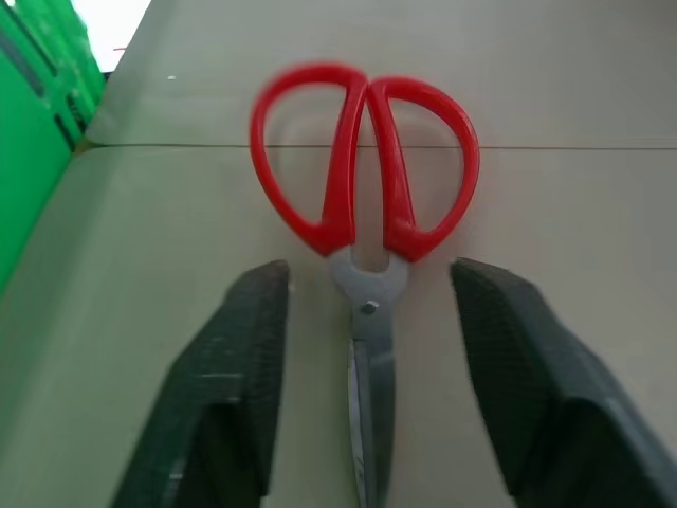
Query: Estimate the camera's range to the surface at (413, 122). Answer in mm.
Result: The camera sees the surface at (413, 122) at a depth of 179 mm.
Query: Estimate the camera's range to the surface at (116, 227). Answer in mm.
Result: The camera sees the surface at (116, 227) at a depth of 159 mm.
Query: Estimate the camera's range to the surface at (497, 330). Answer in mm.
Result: The camera sees the surface at (497, 330) at a depth of 76 mm.
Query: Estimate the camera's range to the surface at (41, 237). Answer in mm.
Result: The camera sees the surface at (41, 237) at a depth of 159 mm.
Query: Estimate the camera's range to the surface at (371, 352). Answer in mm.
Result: The camera sees the surface at (371, 352) at a depth of 116 mm.
